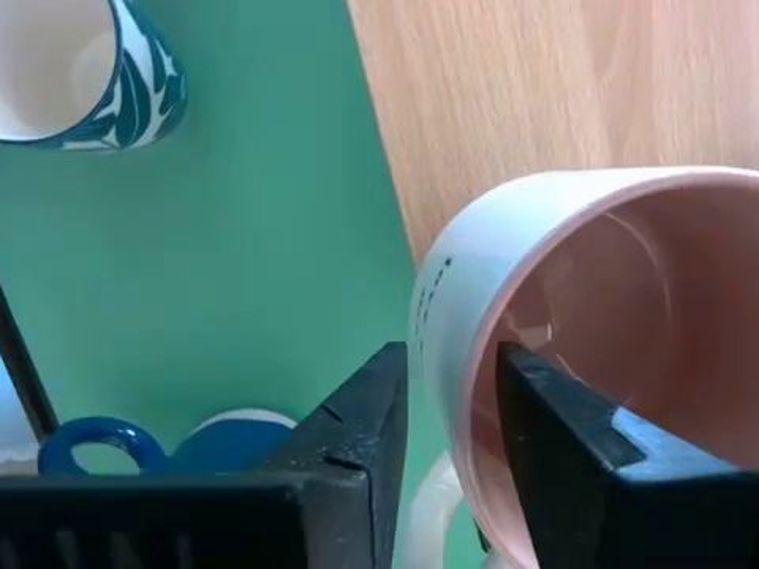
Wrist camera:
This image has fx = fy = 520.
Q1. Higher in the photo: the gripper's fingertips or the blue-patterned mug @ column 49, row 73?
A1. the blue-patterned mug @ column 49, row 73

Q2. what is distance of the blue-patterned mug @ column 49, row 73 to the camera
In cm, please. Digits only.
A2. 26.4

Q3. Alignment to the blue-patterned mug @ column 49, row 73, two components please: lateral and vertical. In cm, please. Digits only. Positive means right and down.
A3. -20.2, -6.6

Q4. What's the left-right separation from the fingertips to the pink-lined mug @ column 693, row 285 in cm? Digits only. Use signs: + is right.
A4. +7.5

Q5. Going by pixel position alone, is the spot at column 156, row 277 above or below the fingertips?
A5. above

